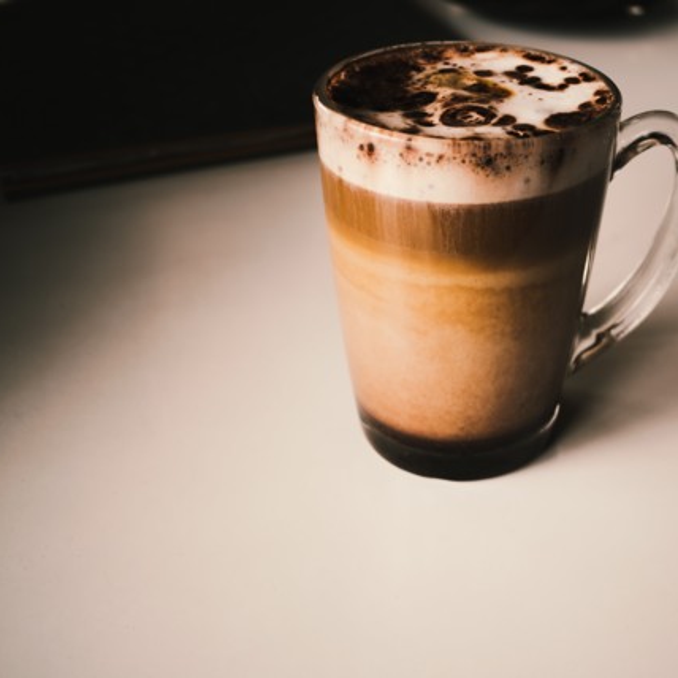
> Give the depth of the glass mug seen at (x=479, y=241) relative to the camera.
Roughly 36.2 cm
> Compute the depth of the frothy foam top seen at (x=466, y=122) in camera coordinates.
Roughly 36.5 cm
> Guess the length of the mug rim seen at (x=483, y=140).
Roughly 7.9 cm
